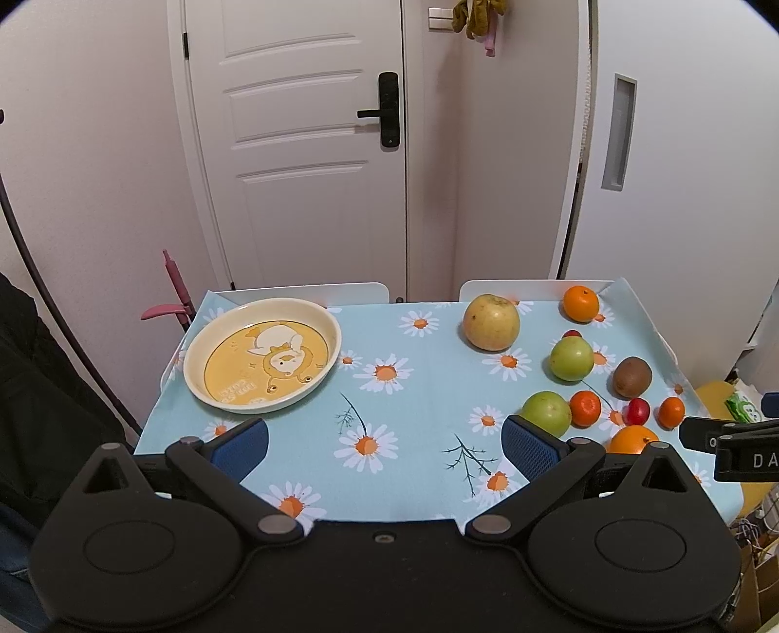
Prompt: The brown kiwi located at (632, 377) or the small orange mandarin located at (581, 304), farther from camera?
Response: The small orange mandarin.

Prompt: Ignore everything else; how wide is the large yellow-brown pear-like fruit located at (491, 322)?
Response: About 74 mm.

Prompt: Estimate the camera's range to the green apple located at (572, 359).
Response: About 384 mm.

